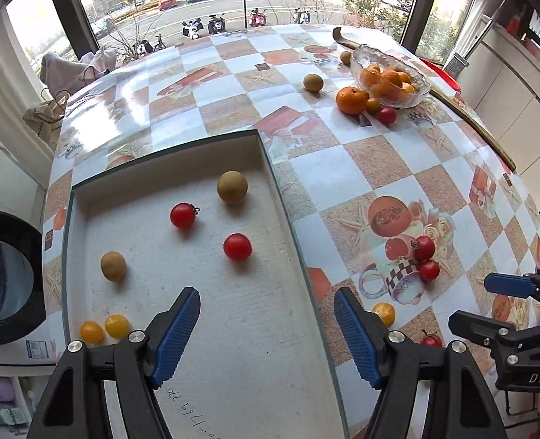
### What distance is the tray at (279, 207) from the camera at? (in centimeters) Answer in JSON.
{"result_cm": 18.6}

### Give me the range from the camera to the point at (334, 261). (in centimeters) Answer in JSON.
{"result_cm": 18.6}

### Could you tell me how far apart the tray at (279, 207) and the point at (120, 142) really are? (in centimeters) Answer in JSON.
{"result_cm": 23.1}

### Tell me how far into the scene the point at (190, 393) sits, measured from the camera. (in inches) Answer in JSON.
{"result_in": 5.3}

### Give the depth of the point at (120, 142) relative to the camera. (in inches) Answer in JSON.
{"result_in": 9.6}

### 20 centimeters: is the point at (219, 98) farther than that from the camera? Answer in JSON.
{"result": true}

